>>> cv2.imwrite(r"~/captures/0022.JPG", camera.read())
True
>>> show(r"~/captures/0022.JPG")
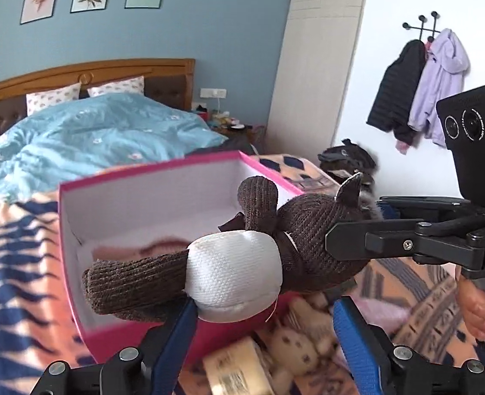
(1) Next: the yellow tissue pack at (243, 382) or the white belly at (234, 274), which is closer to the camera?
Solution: The white belly
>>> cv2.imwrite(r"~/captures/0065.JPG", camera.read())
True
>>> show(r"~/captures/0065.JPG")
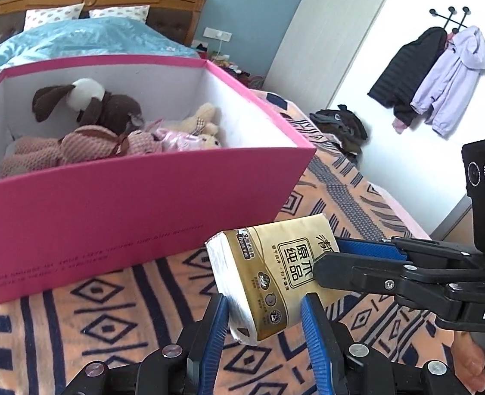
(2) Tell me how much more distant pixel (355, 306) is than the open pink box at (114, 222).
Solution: 8.5 centimeters
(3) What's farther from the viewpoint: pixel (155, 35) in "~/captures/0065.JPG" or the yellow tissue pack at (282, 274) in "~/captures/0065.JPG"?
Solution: Pixel (155, 35) in "~/captures/0065.JPG"
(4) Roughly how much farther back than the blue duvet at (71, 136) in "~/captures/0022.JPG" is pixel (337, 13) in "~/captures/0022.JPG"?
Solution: 54.4 centimeters
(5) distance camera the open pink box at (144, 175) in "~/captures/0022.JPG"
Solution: 36.3 centimeters
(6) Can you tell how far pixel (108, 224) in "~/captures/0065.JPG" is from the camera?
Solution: 15.5 centimeters
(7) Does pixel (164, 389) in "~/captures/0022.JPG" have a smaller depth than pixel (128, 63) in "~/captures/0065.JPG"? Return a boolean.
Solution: True
